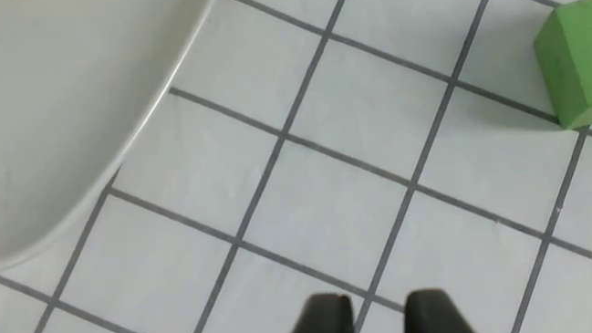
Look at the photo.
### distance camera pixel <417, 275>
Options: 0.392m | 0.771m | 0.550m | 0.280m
0.280m

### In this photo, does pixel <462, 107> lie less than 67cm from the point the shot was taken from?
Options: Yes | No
Yes

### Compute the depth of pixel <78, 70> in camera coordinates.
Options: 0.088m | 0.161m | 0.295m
0.295m

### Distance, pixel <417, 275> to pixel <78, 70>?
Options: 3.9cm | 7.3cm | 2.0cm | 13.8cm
13.8cm

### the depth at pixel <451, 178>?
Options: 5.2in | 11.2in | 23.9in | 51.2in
11.2in

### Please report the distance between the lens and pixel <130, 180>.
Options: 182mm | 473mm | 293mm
293mm

